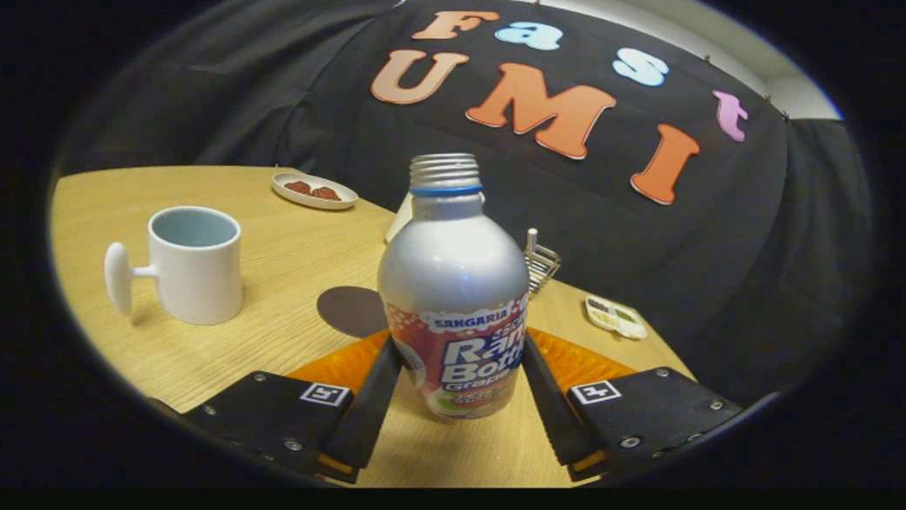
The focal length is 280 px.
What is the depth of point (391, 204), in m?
0.898
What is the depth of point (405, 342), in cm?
10.9
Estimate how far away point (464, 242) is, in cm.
9.8
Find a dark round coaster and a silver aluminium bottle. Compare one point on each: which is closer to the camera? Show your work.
Dark round coaster: at (350, 310), depth: about 27.8 cm
Silver aluminium bottle: at (453, 275), depth: about 9.4 cm
Comparison: 9.4 < 27.8
Closer to the camera: silver aluminium bottle
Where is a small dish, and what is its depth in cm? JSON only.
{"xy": [616, 317], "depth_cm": 54.9}
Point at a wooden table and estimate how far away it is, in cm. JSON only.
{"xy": [280, 249], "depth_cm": 32.5}
